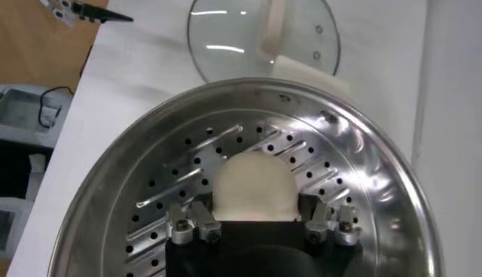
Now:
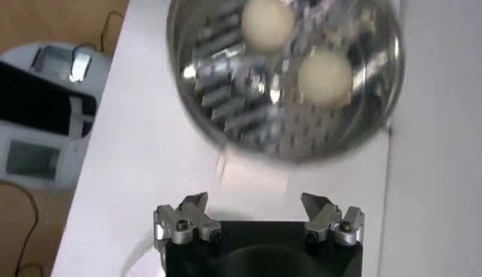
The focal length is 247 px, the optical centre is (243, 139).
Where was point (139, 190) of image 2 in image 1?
out of view
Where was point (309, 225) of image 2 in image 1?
on the gripper
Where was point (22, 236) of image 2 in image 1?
out of view
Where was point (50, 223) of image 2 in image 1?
out of view
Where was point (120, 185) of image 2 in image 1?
out of view
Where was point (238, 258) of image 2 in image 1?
on the gripper
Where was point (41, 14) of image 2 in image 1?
[15, 45]
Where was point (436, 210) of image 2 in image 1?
out of view
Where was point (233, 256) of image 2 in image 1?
on the gripper
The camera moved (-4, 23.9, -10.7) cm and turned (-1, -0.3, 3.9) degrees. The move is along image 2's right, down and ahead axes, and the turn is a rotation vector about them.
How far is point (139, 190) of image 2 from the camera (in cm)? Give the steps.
Same point in image 1: out of view, so can't triangulate
Estimated depth ≈ 44.7 cm
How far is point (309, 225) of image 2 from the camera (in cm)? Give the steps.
Same point in image 1: it moves with the camera, so can't triangulate
Estimated depth ≈ 15.3 cm
